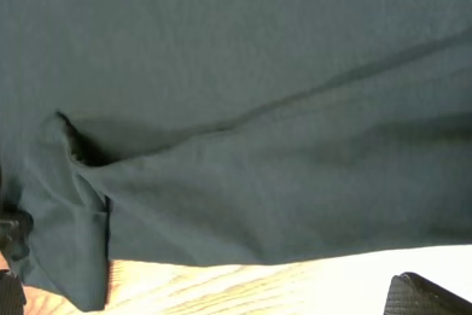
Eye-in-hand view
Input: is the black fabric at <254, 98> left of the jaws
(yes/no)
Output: No.
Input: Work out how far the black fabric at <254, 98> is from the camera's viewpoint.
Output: Around 27.0 centimetres.
